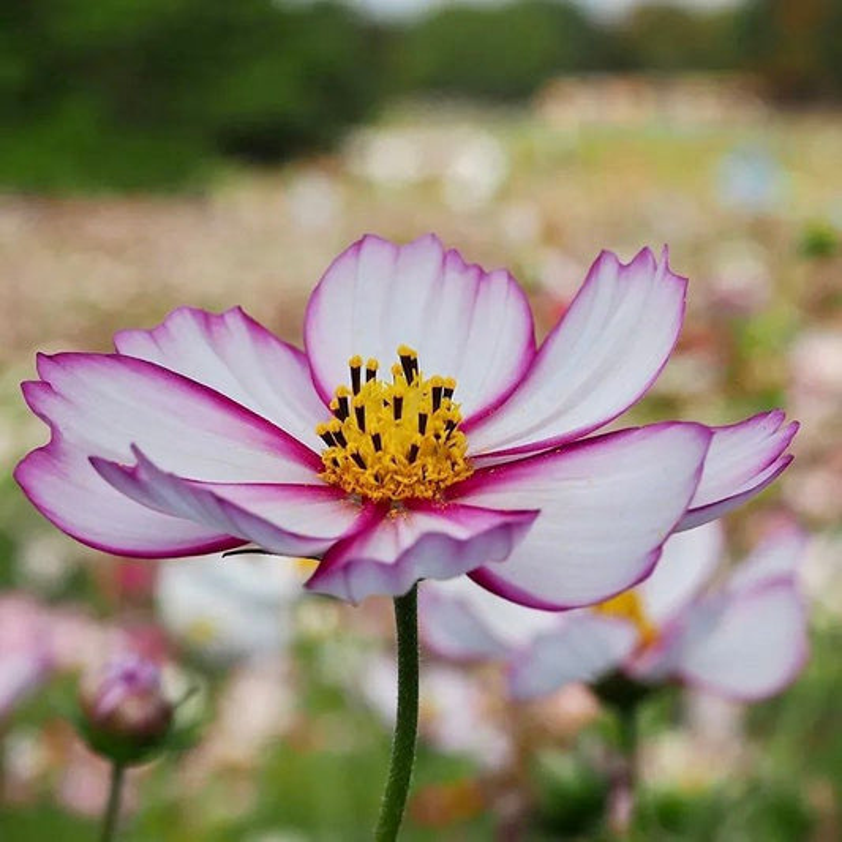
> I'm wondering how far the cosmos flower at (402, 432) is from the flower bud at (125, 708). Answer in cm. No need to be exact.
approx 7 cm
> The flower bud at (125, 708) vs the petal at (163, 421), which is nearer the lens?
Going with the petal.
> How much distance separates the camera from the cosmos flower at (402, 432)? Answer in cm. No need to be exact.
The camera is 25 cm from the cosmos flower at (402, 432).
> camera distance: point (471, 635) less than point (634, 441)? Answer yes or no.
no
